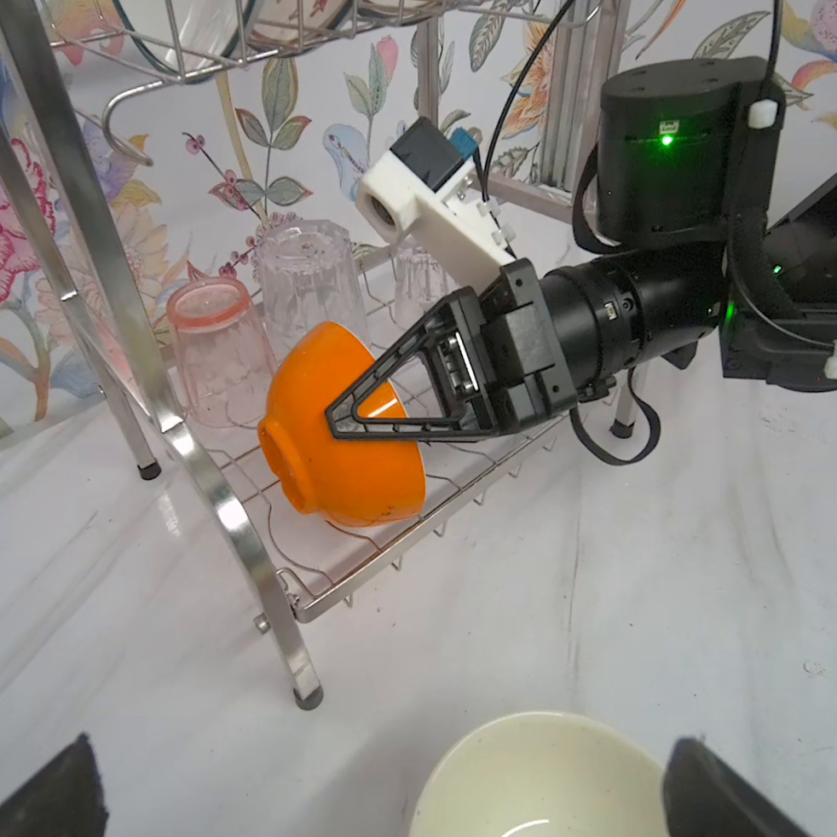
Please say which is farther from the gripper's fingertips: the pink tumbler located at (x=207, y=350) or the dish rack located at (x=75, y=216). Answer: the pink tumbler
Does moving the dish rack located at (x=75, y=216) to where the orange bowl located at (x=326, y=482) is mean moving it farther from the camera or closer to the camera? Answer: farther
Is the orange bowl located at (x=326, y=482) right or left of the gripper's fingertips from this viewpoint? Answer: left
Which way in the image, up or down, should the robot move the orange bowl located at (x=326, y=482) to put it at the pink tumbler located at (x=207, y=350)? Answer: up
